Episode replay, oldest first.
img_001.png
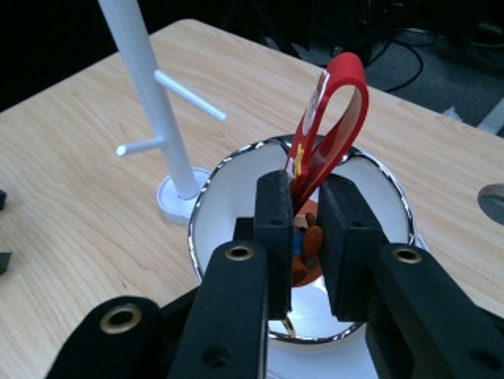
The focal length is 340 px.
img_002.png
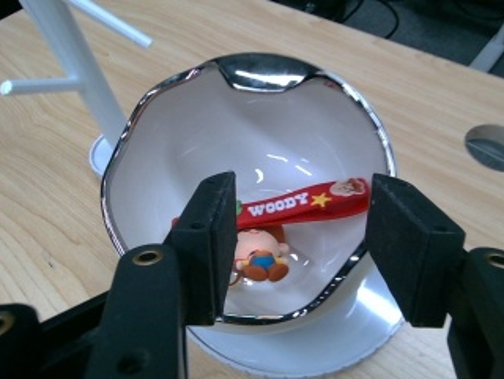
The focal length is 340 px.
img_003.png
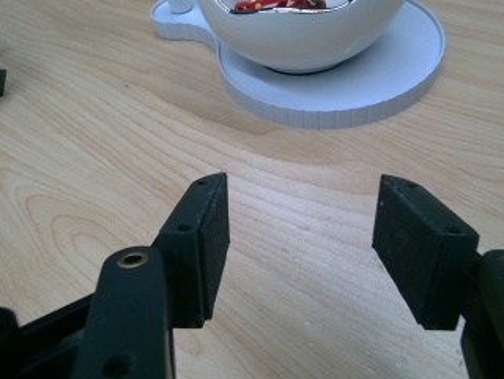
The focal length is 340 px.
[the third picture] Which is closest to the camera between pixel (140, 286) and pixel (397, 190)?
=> That would be pixel (140, 286).
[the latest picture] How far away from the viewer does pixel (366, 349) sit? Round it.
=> The depth is 14 cm.
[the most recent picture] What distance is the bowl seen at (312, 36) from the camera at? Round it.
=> About 18 cm from the camera.
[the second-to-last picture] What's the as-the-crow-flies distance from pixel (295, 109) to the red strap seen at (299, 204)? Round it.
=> Best guess: 5 cm.
